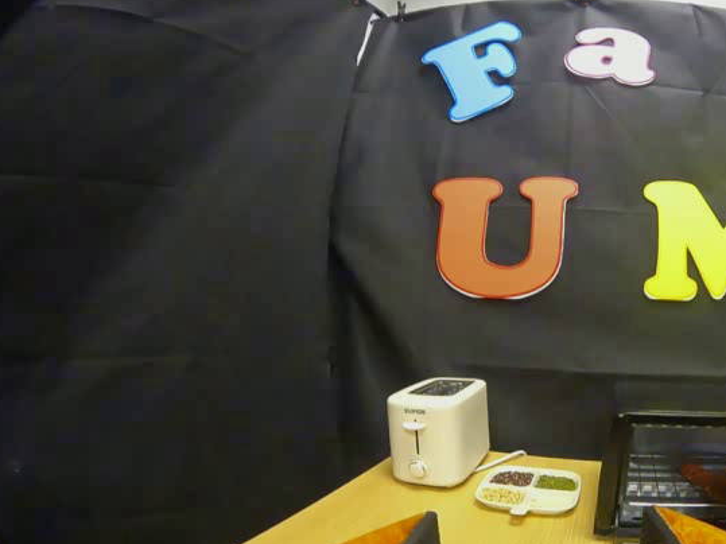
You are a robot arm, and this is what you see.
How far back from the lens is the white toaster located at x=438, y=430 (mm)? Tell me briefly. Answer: 580 mm, roughly.
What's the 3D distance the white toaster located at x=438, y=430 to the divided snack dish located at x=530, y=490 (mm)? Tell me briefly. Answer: Just about 170 mm.
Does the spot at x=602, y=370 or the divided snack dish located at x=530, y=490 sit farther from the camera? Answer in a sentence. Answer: I'd go with the spot at x=602, y=370.
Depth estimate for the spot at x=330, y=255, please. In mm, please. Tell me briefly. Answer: Maybe 993 mm.
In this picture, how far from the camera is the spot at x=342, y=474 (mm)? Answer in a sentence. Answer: The depth is 921 mm.
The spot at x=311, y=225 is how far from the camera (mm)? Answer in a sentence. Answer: It's roughly 933 mm from the lens.
